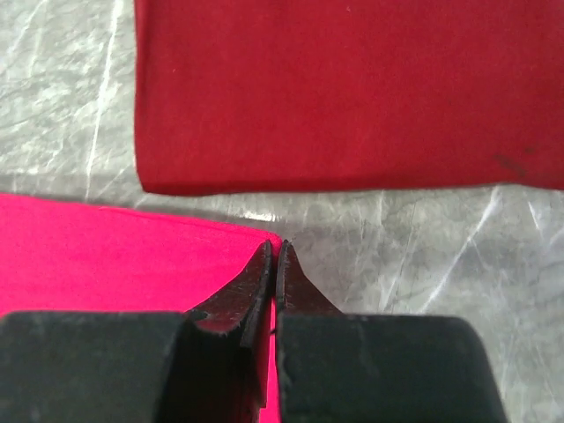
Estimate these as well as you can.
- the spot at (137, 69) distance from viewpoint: 0.233 meters
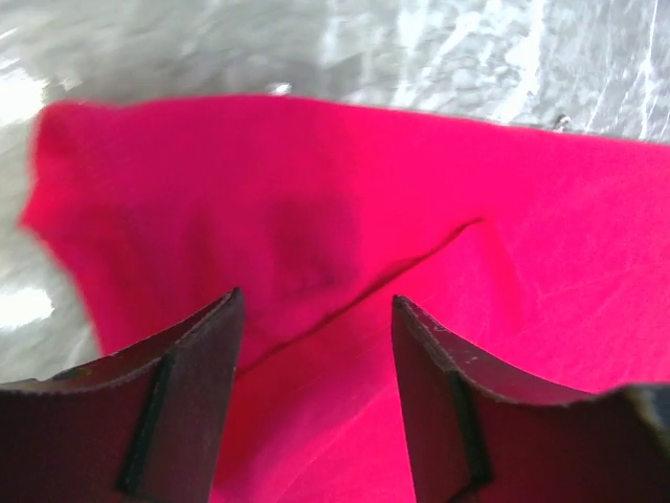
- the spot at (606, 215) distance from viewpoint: 0.285 meters
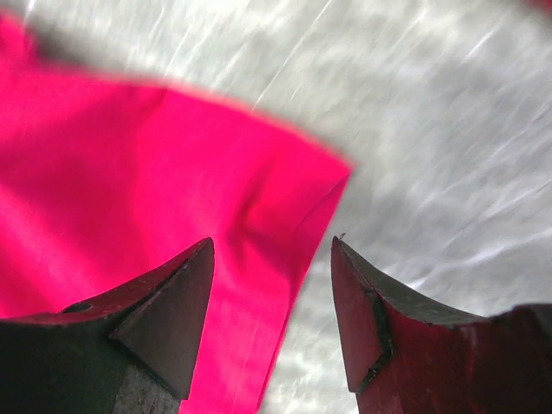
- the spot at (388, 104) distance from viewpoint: 0.140 meters
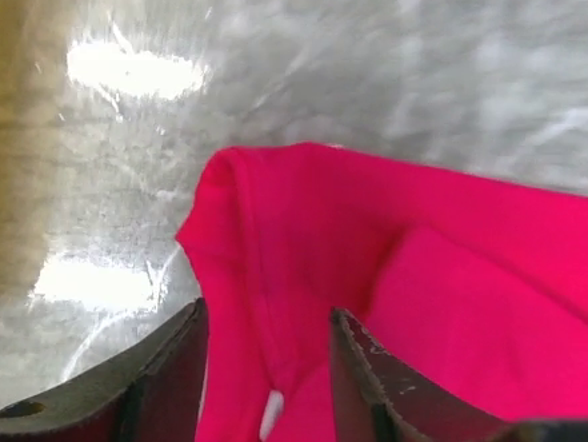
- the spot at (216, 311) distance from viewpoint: 0.214 meters
